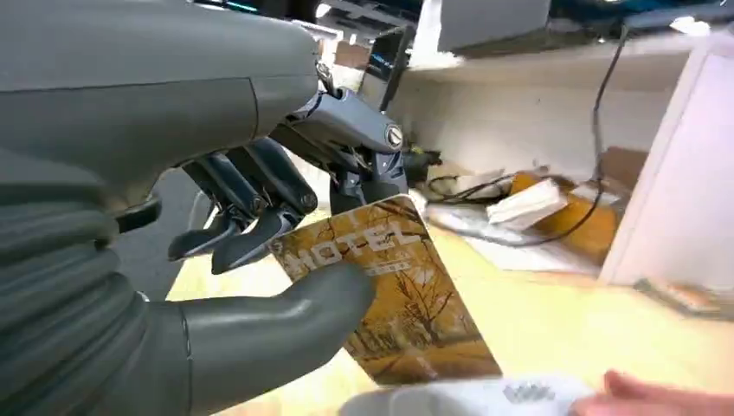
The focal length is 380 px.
### How far does the spot at pixel [477, 245] lie from the point of view of this shot? Roughly is fine.
0.43 meters.

### Need depth of the spot at pixel [575, 19] from the camera. Roughly is fine.
0.44 meters.

### Checking: how far is the spot at pixel [448, 250] from my camera right now? Roughly is fine.
0.40 meters.

### Estimate how far from the lens the spot at pixel [518, 317] is. Roughly is fine.
0.29 meters.

### Depth estimate for the spot at pixel [531, 239], please. Roughly is fine.
0.48 meters.

### Estimate the camera's range to the spot at pixel [466, 235]. Roughly is fine.
0.46 meters.

### What's the depth to the spot at pixel [582, 24]? Roughly is fine.
0.44 meters.

### Estimate how far the spot at pixel [575, 19] lies from the spot at pixel [448, 250] in the physical scene. Roughly is fine.
0.31 meters.

